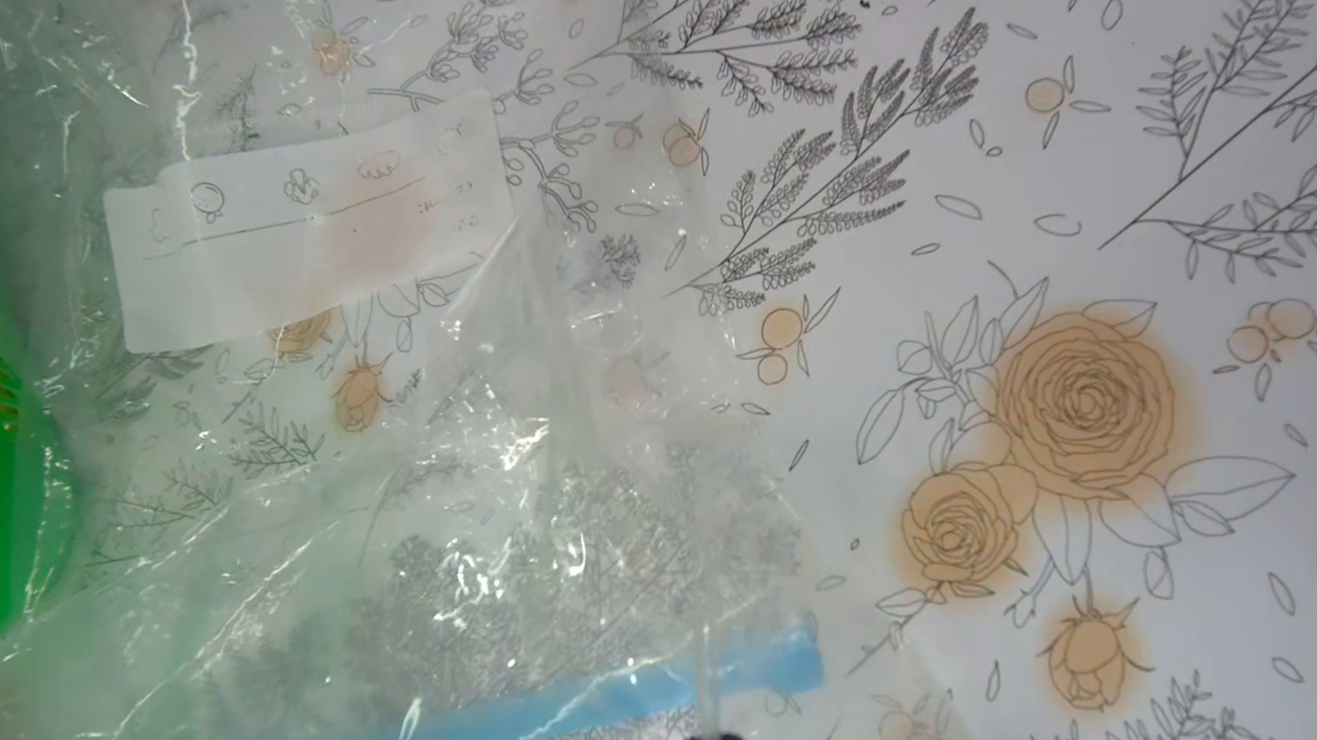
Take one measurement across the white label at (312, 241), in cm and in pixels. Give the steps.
Physical span ≈ 5.7 cm
Edge pixels: (290, 147), (328, 307)
Apparent span = √((328 - 290)² + (307 - 147)²) = 164 px
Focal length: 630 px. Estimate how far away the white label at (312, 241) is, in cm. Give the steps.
Depth = focal length · physical span / apparent span = 630 · 5.7 / 164 = 21.9 cm
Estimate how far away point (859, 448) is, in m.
0.167
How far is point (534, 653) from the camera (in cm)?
18.2
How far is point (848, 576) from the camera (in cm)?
16.4
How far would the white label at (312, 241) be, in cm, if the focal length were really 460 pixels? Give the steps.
Depth = focal length · physical span / apparent span = 460 · 5.7 / 164 = 16.0 cm
